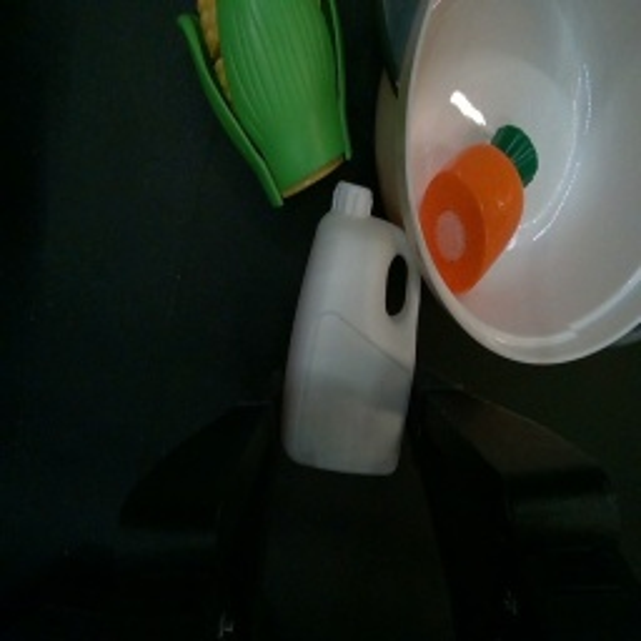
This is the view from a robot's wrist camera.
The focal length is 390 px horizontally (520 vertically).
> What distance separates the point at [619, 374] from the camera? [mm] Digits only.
174
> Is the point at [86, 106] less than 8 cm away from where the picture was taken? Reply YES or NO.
NO.
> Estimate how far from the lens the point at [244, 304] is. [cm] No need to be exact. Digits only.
14
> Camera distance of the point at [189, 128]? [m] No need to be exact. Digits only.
0.12
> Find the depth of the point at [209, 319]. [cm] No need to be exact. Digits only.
14
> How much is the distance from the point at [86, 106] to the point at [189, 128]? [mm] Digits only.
30
